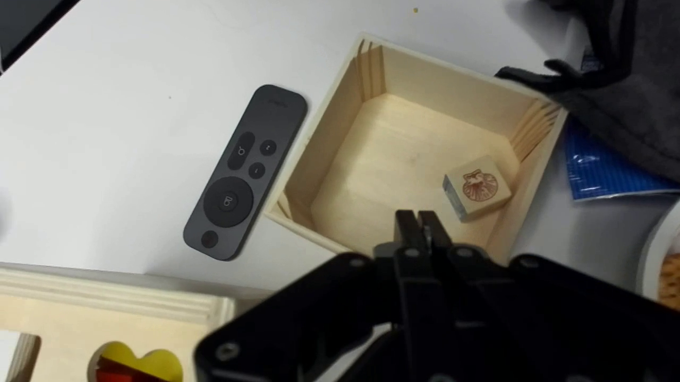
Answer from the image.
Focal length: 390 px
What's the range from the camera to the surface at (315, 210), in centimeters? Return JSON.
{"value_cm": 28.0}

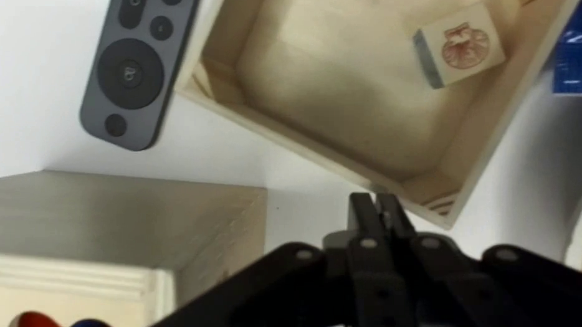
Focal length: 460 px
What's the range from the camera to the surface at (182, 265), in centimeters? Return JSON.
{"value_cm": 12.7}

